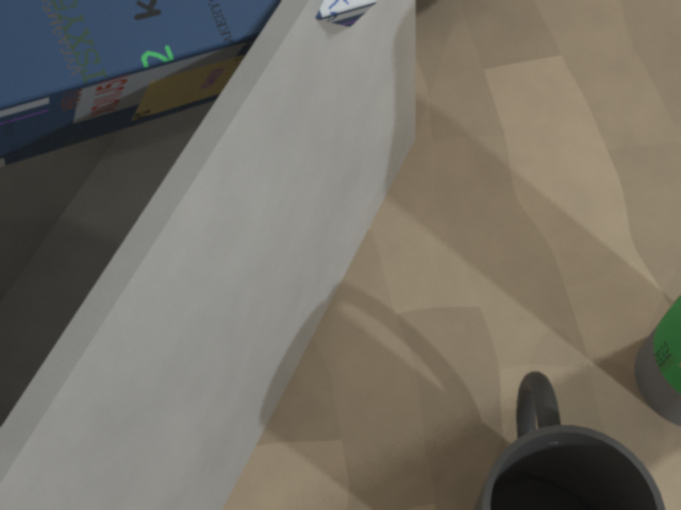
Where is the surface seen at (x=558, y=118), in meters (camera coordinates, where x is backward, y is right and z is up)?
(-0.518, 0.145, 0.091)

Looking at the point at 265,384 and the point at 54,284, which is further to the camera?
the point at 54,284

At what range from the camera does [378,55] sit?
15.19 inches

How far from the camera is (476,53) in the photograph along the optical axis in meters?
0.549

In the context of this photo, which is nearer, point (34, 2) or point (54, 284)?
point (34, 2)

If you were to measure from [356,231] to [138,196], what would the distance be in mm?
153

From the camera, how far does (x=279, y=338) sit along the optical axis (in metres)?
0.405

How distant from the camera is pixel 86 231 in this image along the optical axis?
0.507 m

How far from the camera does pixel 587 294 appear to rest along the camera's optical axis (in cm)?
46.1

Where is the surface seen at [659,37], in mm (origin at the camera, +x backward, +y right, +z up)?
(-541, 222, 152)

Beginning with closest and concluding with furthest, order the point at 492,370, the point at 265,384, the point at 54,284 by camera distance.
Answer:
the point at 265,384 < the point at 492,370 < the point at 54,284

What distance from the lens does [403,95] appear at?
45.5 cm

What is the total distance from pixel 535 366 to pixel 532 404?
62 millimetres

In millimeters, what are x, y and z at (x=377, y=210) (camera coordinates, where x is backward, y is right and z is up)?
(-498, 24, 28)

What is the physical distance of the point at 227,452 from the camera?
39.4 centimetres

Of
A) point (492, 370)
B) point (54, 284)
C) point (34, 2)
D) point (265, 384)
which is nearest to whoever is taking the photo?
point (34, 2)

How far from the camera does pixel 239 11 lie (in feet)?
0.944

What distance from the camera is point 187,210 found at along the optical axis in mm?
261

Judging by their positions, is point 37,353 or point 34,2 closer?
point 34,2

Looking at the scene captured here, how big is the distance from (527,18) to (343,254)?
0.237 meters

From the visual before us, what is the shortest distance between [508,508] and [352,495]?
8.2 cm

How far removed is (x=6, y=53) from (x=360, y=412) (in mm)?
270
